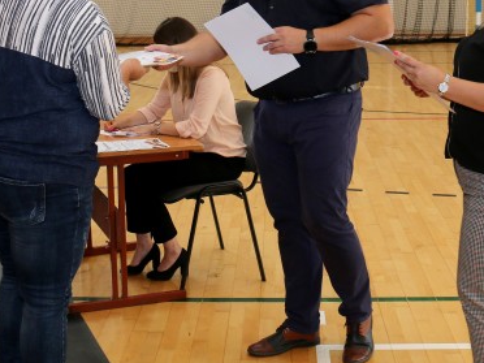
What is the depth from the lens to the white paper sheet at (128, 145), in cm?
375.6
